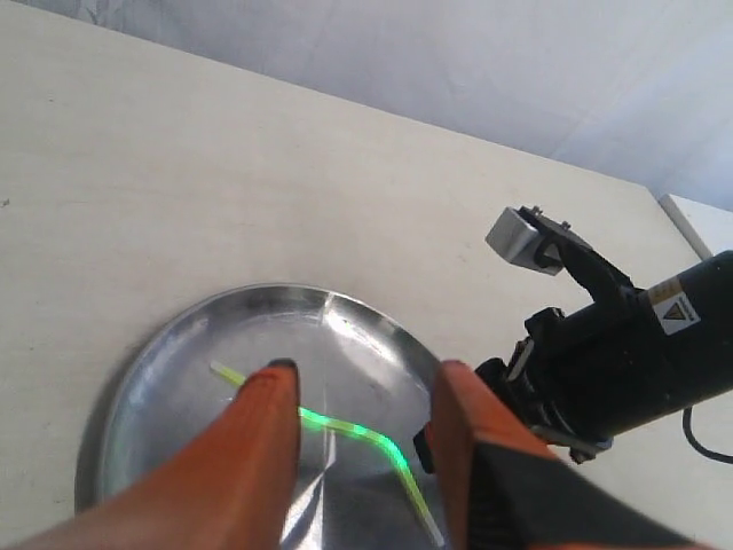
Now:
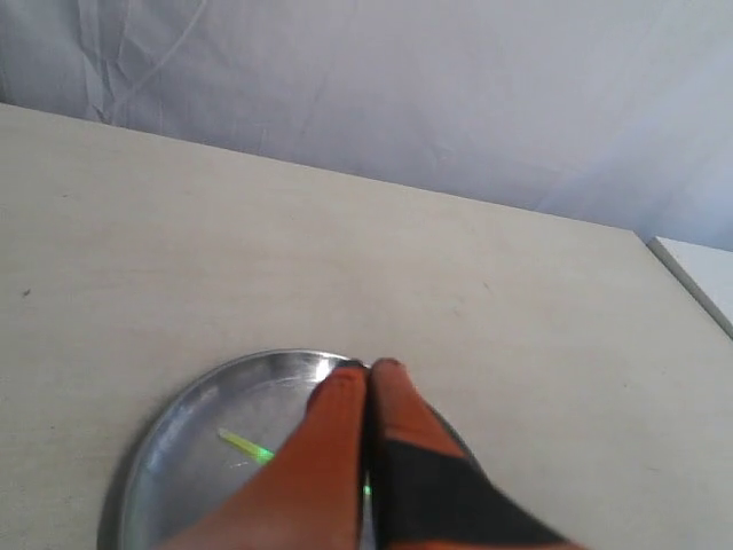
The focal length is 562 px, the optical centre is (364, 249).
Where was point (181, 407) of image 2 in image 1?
[170, 336]
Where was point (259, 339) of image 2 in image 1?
[256, 271]
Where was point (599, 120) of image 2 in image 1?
[628, 65]
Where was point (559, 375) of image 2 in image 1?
hidden
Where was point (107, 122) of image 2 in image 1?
[99, 24]
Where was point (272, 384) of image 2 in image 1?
[268, 318]
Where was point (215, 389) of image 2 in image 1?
[207, 319]
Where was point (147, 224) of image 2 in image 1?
[140, 138]
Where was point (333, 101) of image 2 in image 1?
[347, 21]
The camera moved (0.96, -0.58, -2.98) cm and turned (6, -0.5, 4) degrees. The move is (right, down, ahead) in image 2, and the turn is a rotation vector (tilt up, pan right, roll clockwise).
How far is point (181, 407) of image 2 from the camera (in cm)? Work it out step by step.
Same point in image 1: (170, 336)
Lens distortion: small
Without the rotation = (170, 336) rotated by (-6, 0.5, -4) degrees = (180, 411)
Shift in y = 411 - 407 = 4 px, too small to triangulate
Depth ≈ 35.7 cm
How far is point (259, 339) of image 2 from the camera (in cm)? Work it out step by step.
Same point in image 1: (256, 271)
Lens distortion: small
Without the rotation = (256, 271) rotated by (-6, 0.5, -4) degrees = (264, 338)
Shift in x = 264 - 259 = 5 px, too small to triangulate
Depth ≈ 43.8 cm
